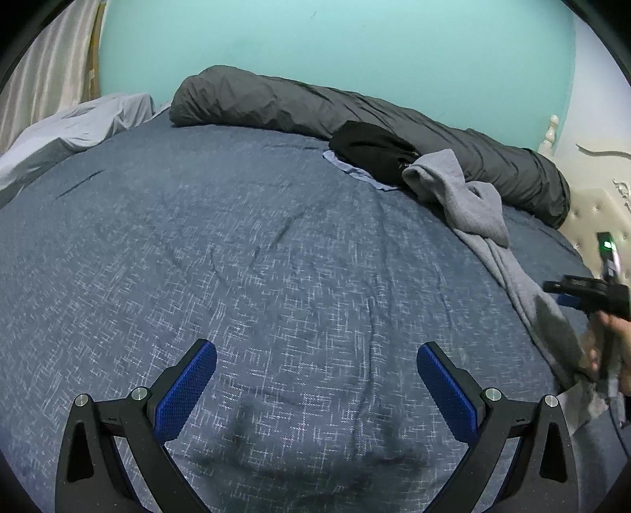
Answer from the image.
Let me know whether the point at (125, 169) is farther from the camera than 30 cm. yes
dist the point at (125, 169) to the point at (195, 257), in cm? approximately 42.4 cm
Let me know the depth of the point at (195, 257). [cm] approximately 26.8 cm
